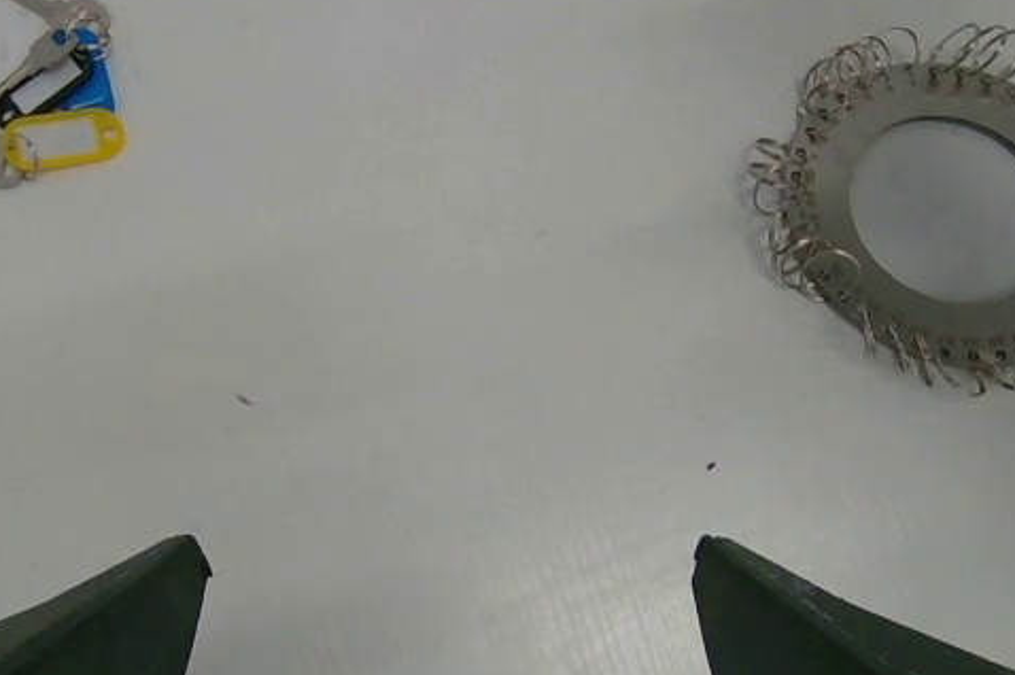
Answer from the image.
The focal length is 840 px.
> How much jaw opening does the tag at (x=60, y=141) require? [inches] Answer in JSON.
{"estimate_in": 0.9}
> How long is the tag at (x=60, y=141) at its longest point? [inches] Answer in JSON.
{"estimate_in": 1.9}
